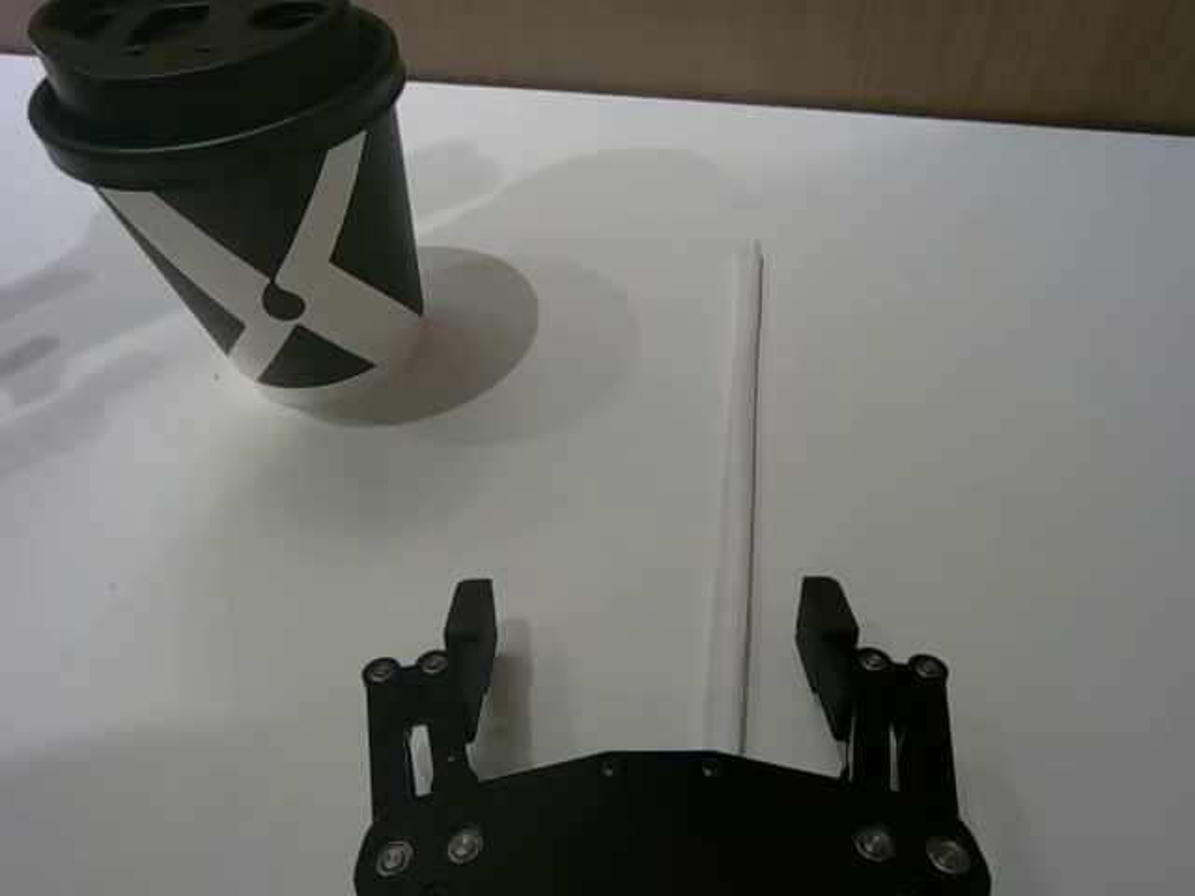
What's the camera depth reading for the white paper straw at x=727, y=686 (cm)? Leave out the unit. 17.1
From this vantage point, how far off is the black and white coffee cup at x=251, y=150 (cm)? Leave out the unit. 16.0
